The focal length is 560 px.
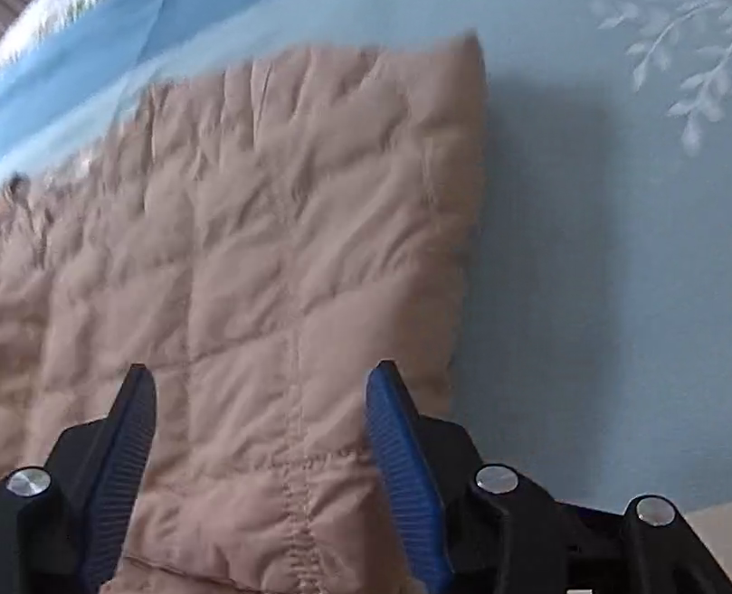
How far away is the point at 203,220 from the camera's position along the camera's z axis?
0.235 metres

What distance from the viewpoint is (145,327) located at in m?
0.222

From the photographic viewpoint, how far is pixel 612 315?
16.4 cm

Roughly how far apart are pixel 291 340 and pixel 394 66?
12.5 cm

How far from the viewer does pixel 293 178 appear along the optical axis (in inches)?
8.20

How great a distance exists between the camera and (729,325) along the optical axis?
5.65 inches

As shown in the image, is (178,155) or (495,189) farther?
(178,155)

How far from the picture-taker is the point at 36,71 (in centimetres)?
56.3

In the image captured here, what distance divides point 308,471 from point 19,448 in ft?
0.537

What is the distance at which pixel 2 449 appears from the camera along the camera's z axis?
0.736ft

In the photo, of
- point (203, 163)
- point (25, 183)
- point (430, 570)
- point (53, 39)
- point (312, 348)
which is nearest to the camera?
point (430, 570)

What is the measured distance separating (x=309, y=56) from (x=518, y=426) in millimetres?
202

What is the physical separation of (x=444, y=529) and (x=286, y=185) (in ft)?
0.525

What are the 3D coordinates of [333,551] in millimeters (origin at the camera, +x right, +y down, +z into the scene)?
(-6, 72, 144)

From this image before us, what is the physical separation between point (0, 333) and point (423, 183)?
232mm

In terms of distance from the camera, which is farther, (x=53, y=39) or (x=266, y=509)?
(x=53, y=39)

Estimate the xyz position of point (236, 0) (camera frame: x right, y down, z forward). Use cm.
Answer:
(-9.5, -23.2, 37.8)

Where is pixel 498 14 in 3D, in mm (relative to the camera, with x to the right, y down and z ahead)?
(71, -136, 242)

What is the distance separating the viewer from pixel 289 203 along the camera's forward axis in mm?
205

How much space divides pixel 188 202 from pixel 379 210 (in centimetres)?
11.5

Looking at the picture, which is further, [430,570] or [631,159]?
[631,159]

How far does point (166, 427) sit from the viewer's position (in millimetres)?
195

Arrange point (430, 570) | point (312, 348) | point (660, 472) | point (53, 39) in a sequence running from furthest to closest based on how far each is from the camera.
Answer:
point (53, 39), point (312, 348), point (660, 472), point (430, 570)
